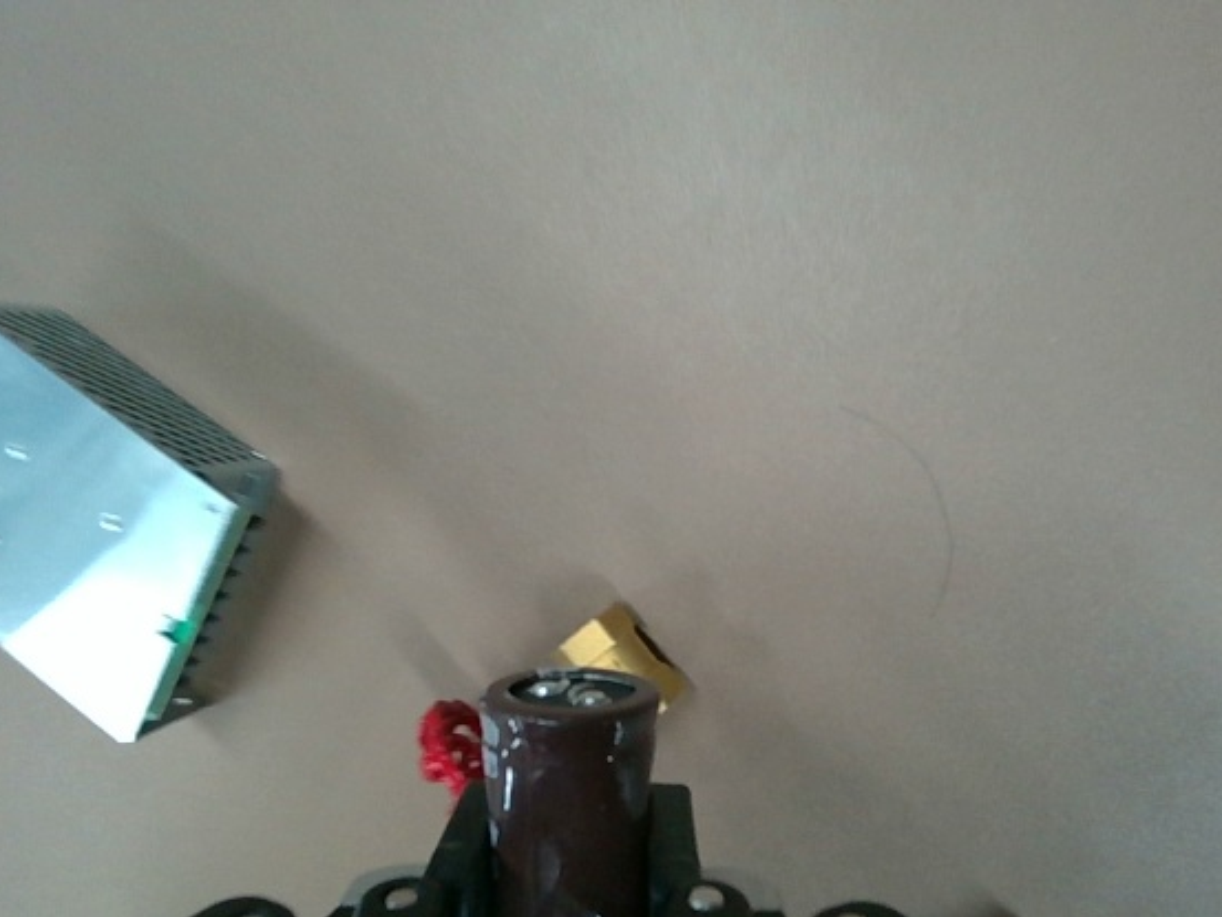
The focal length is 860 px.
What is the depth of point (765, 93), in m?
0.23
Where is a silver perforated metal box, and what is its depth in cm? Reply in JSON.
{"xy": [69, 542], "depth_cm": 27.6}
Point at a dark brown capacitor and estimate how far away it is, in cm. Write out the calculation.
Pixel: (569, 818)
Opposite edges: (496, 863), (648, 863)
Size in pixels = 648 - 496 = 152 px
Physical size ≈ 2.4 cm
Depth = focal length × physical size / size in pixels = 860 × 2.4 / 152 = 13.6 cm
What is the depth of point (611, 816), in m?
0.13
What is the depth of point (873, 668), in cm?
25.2
